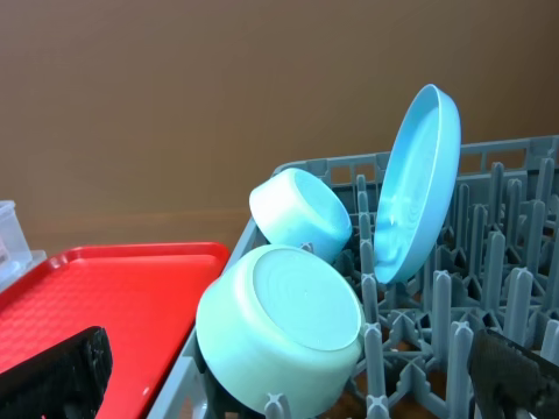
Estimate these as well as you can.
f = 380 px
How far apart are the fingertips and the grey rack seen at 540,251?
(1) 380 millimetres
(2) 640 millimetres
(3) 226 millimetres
1
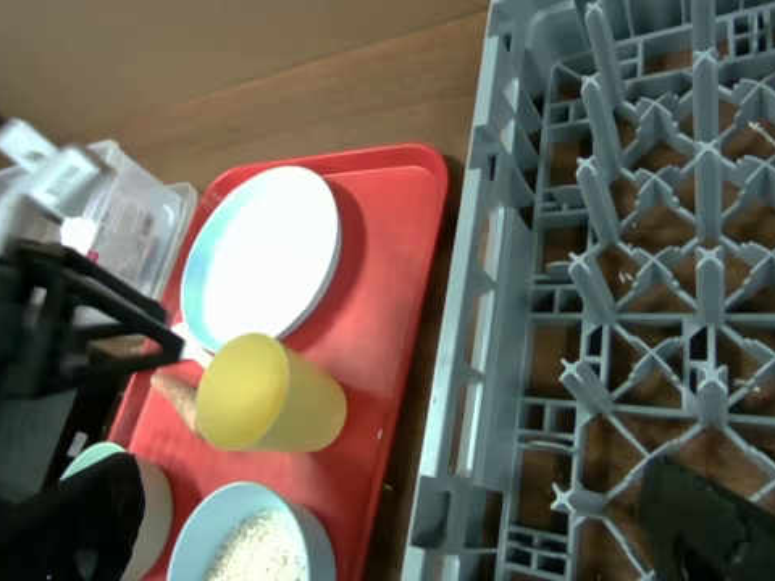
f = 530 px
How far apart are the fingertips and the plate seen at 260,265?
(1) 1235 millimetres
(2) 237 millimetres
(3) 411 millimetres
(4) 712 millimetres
3
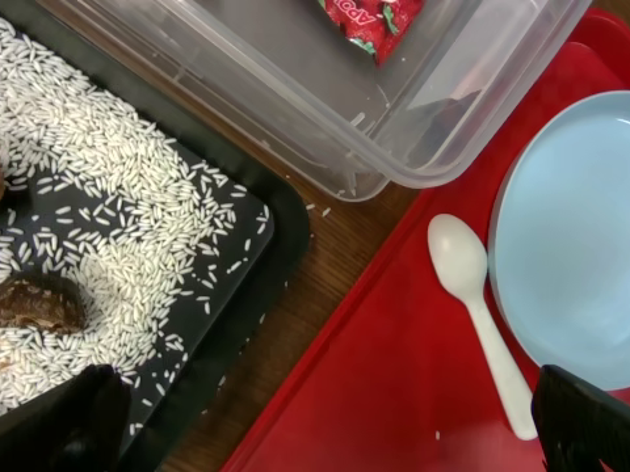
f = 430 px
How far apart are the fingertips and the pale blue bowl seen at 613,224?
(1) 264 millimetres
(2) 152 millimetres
1
